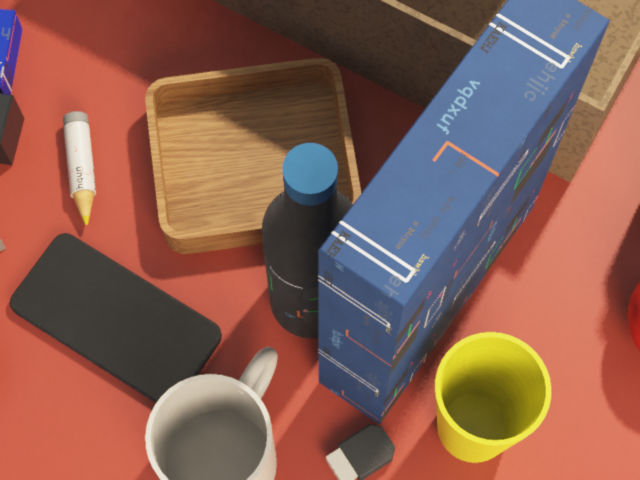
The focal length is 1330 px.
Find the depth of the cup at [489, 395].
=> 90.5 cm
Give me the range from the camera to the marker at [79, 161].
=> 95.5 cm
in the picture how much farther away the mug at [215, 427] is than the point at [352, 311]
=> 18.6 cm
